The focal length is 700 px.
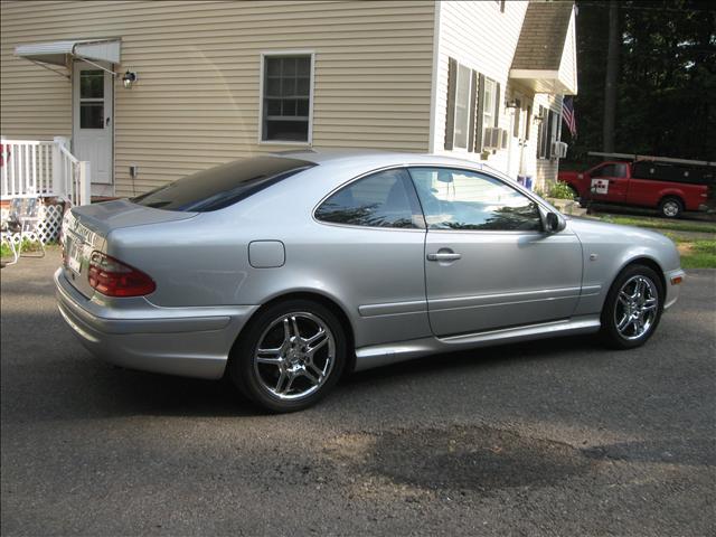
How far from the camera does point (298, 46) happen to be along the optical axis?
11.1 m

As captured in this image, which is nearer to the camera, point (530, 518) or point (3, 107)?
point (530, 518)

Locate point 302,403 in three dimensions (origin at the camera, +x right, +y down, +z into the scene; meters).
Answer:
(-0.33, 0.79, 4.10)

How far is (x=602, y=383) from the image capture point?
15.4 ft

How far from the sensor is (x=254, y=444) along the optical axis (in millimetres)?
3688

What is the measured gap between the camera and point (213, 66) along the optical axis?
11805 mm

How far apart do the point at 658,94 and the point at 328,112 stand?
80.3ft

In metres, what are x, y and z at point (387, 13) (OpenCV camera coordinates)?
(0.44, -3.81, 10.45)

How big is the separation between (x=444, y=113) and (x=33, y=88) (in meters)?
8.36

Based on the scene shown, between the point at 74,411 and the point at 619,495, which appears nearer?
the point at 619,495

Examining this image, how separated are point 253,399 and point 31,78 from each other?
40.1 feet

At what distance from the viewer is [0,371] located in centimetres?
482

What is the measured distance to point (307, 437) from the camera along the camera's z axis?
3.79 m

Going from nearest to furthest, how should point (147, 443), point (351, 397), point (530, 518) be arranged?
point (530, 518) < point (147, 443) < point (351, 397)

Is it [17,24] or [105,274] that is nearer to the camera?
[105,274]

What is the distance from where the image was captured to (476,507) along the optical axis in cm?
308

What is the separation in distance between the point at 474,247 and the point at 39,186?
8300 mm

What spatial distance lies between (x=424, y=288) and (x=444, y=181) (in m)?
0.78

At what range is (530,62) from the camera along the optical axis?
15008 mm

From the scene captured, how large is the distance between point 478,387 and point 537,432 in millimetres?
778

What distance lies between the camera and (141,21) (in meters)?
12.3

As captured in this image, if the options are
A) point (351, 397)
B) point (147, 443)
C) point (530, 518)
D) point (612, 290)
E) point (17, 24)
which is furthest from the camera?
point (17, 24)

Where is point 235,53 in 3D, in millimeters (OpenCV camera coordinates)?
(-2043, -3591, 11625)
